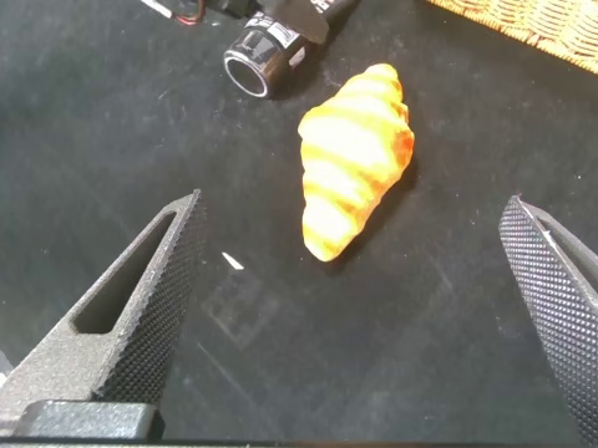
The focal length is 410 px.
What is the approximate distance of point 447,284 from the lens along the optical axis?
26.8cm

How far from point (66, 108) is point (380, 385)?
40.2 centimetres

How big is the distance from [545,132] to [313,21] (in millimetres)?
183

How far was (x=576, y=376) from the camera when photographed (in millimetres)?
83

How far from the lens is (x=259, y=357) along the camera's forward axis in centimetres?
29.5

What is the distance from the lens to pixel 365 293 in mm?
284

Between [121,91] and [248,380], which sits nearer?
[248,380]

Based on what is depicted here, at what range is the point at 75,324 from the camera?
0.300ft

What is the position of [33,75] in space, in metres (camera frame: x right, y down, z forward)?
(-0.288, -0.162, 0.457)

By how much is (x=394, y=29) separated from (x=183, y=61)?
7.89 inches

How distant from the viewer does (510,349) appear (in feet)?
0.80

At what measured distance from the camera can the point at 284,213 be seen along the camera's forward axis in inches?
12.60

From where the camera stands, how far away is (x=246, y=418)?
0.938 ft

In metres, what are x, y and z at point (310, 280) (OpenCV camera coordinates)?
(0.009, 0.042, 0.299)

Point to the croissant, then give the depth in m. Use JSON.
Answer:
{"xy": [351, 162], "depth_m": 0.270}

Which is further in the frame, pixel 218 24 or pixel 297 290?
pixel 218 24

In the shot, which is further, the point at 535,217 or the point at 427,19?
the point at 427,19

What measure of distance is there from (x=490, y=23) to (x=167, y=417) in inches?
15.31
